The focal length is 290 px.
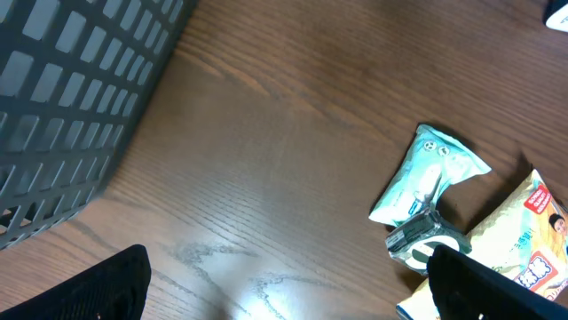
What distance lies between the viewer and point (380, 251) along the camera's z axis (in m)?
0.343

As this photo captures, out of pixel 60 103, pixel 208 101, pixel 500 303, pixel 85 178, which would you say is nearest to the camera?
pixel 500 303

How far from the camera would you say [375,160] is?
340 mm

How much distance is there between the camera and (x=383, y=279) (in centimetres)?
34.4

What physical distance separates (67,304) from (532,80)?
1.480ft

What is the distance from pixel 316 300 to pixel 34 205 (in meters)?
0.296

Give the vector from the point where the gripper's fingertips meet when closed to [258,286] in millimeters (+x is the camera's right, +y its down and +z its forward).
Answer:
(-32, 118, 251)

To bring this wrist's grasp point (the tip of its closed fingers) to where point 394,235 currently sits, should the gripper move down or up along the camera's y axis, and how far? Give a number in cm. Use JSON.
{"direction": "down", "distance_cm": 4.9}

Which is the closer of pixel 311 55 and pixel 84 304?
pixel 84 304

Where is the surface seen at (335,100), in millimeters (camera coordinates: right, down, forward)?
(58, -71, 338)

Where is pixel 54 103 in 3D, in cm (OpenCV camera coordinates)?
(-15.2, -3.8, 18.8)

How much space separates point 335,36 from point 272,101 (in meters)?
0.106

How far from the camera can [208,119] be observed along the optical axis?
341 millimetres

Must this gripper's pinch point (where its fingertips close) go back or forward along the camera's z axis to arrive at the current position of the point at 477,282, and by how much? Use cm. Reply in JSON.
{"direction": "back", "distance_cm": 2.5}

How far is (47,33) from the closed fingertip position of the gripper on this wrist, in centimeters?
17.7

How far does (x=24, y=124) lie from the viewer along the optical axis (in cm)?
17.2

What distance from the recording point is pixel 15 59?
14.7 centimetres

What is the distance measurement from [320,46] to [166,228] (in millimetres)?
284

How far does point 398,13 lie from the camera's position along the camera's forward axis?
335 mm

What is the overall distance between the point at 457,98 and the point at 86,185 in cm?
41.9

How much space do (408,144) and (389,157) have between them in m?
0.028

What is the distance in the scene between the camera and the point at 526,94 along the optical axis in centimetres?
33.5

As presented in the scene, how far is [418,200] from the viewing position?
31.2cm

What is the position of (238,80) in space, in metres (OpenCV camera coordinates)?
(-0.056, -0.094, 0.339)

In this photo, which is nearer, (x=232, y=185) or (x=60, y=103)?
(x=60, y=103)

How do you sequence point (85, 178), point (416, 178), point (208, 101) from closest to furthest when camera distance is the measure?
point (85, 178), point (416, 178), point (208, 101)

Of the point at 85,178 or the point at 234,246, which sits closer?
the point at 85,178
